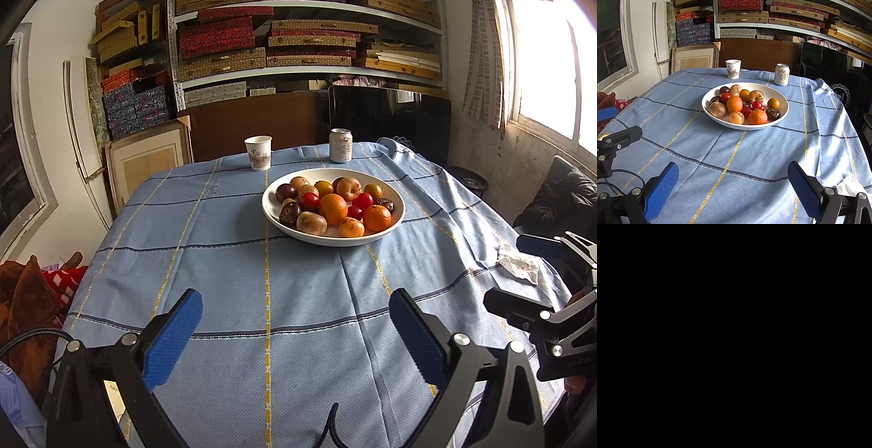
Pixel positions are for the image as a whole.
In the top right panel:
Q1. Which one's further back, the white bowl at x=783, y=104 or the surface at x=736, y=168?
1. the white bowl at x=783, y=104 2. the surface at x=736, y=168
A1. 1

Q2. Compute the depth of the surface at x=715, y=18 in camera coordinates.
1. 125 cm 2. 261 cm 3. 60 cm 4. 29 cm
A2. 1

Q3. Is the surface at x=729, y=77 nearer to the camera than the surface at x=735, y=142, or the other way round?
1. the surface at x=735, y=142 2. the surface at x=729, y=77
A3. 1

Q4. Depth of the surface at x=767, y=202 from the viewer?
1. 18 cm 2. 31 cm
A4. 1

Q5. What's the straight distance from the white bowl at x=783, y=104 over to the surface at x=736, y=168?
1. 44 cm 2. 25 cm
A5. 2

